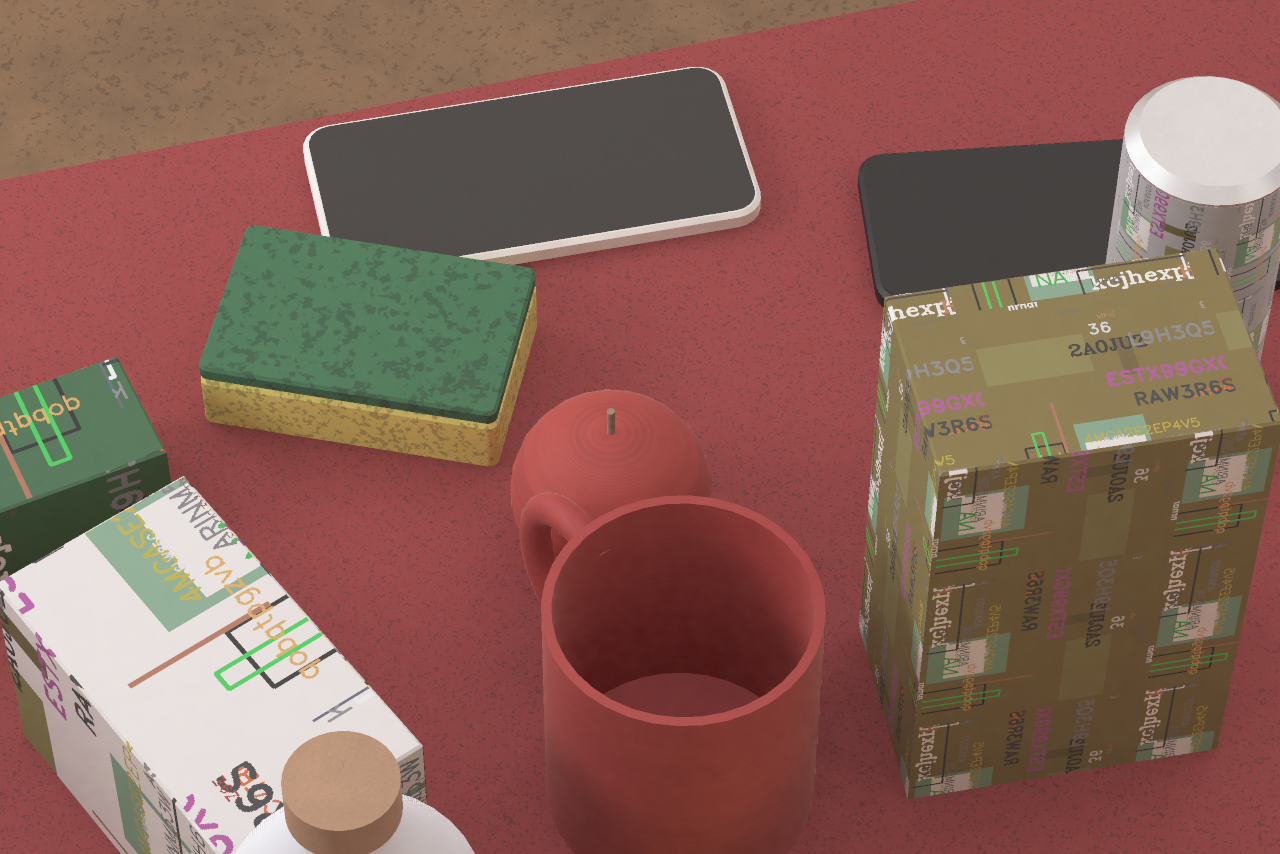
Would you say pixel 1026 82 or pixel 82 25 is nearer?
pixel 1026 82

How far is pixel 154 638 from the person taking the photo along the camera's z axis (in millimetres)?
1158

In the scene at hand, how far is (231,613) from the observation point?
1.164 m

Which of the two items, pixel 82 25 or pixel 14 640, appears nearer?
pixel 14 640

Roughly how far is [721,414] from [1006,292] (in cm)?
19.7

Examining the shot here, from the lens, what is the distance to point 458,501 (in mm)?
1289

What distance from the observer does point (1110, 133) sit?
4.561 feet

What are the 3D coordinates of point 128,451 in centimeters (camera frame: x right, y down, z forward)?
(-16.0, 0.8, 125.3)

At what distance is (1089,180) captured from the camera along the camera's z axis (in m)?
1.366

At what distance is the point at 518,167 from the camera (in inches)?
53.88

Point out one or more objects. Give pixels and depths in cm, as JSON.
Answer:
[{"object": "sponge", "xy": [370, 345], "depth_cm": 129.2}, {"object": "box", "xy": [1062, 519], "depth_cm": 112.0}]

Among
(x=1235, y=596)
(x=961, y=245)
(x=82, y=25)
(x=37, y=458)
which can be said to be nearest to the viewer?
(x=1235, y=596)

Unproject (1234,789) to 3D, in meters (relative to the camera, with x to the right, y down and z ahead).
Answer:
(0.181, 0.110, 1.221)

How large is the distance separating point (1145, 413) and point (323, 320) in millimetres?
310

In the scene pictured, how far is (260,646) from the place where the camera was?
1157 mm

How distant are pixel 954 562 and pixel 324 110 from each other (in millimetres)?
1613

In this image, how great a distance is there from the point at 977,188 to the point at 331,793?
1.452 feet

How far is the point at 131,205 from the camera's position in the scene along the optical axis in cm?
136.8
